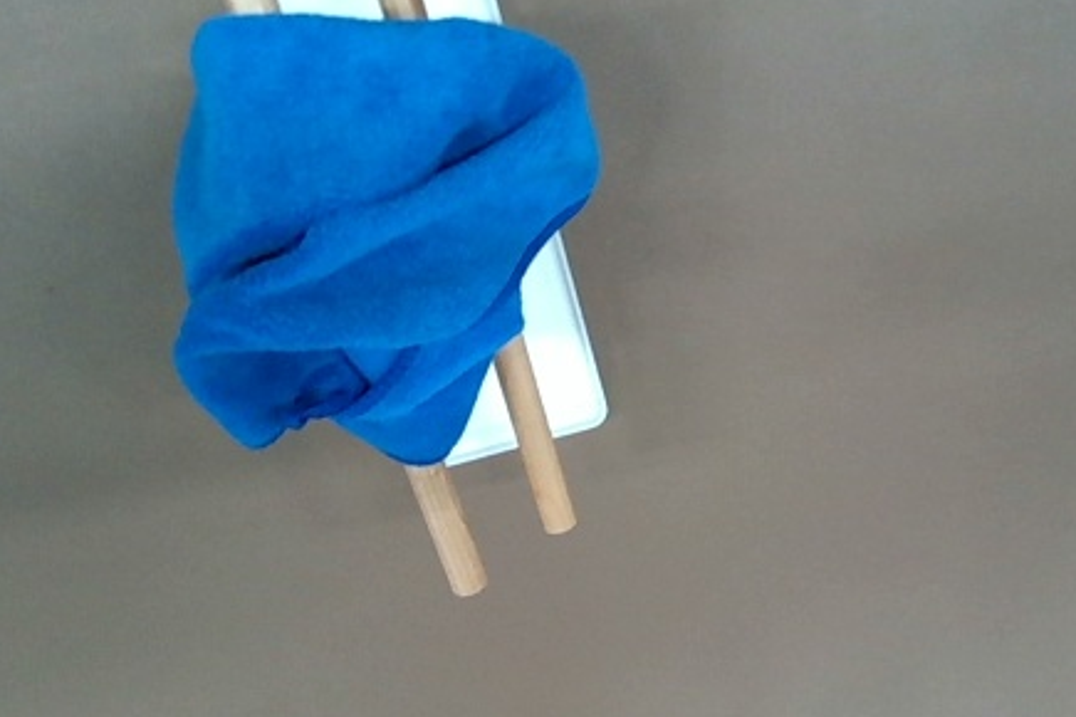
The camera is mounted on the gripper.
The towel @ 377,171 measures 5 in across.
